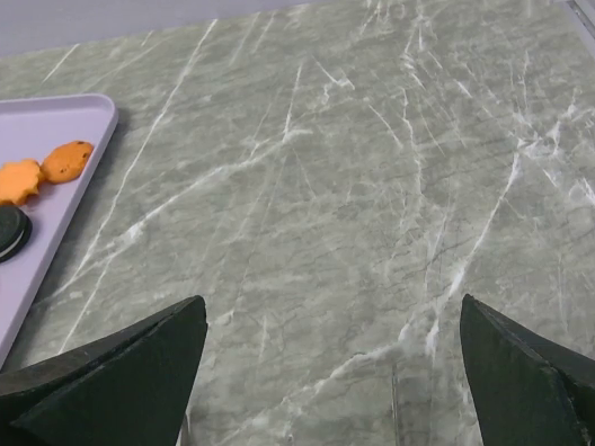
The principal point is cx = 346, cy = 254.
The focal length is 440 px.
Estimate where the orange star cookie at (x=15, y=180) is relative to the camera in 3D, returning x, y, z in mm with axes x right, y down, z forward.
[-248, -55, 328]

